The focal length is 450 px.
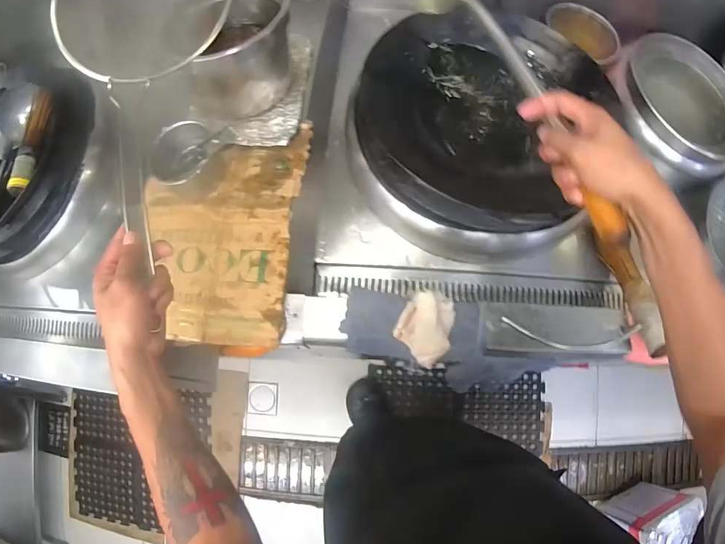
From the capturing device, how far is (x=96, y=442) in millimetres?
1456

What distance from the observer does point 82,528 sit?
52.04 inches

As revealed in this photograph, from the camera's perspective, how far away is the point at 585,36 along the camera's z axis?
31.75 inches

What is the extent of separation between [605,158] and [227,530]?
0.477m

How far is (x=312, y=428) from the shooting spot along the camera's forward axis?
140.2 cm

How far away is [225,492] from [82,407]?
1.504 meters

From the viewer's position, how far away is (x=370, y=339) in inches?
27.15

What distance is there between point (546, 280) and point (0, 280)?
3.879ft

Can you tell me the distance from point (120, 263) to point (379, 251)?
49.5 cm

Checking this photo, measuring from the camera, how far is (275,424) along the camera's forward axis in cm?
141.0

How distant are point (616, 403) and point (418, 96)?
1.283m

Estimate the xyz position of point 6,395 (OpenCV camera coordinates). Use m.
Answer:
(-1.355, 0.417, 1.256)

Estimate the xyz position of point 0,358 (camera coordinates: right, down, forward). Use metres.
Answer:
(-0.915, 0.188, 0.841)

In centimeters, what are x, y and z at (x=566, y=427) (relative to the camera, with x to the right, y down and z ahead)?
(70.6, 53.5, 138.7)

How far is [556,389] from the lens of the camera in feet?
4.568

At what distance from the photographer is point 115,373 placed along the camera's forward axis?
0.367 meters

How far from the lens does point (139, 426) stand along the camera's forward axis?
366mm
